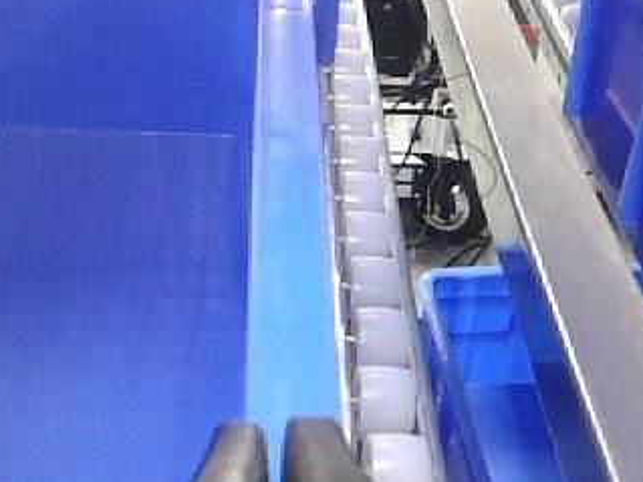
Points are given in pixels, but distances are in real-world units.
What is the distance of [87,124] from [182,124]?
48 millimetres

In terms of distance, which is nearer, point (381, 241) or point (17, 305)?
point (17, 305)

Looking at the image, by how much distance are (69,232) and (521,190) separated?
7.91 inches

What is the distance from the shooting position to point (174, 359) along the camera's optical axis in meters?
0.38

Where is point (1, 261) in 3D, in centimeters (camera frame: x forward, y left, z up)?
(42.2, 13.7, -0.9)

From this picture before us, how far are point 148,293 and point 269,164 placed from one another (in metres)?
0.21

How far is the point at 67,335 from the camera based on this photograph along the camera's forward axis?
15.20 inches

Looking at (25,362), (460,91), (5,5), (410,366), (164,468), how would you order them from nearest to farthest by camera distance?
(164,468)
(25,362)
(410,366)
(5,5)
(460,91)

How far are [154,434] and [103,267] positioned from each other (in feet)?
0.33

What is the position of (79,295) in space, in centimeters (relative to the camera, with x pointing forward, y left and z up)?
(40.6, 9.9, -2.2)

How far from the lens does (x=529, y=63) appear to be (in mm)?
549

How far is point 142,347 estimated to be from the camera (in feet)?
1.26

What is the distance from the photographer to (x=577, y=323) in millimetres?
370

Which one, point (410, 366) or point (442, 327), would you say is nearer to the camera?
point (410, 366)

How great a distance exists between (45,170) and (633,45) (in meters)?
0.28

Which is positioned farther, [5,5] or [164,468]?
[5,5]

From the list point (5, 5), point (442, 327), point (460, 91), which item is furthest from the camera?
point (442, 327)

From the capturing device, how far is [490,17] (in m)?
0.60

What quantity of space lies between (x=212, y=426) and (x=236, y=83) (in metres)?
0.20

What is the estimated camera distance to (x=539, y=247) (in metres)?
0.41

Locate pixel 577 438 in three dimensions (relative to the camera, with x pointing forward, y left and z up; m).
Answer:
(0.342, -0.086, -0.067)

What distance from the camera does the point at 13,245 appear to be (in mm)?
432

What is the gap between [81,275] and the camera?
0.42 meters
